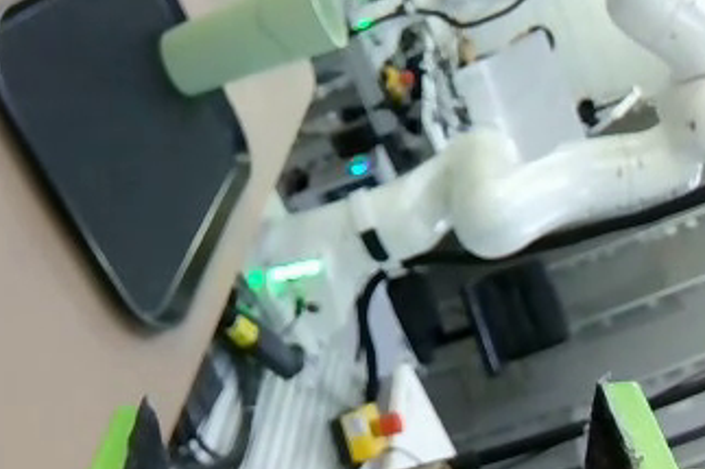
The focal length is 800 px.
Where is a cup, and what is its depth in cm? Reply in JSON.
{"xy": [287, 18], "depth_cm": 68.5}
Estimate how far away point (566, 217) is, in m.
1.002
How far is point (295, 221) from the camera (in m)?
1.135
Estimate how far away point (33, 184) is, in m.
0.493
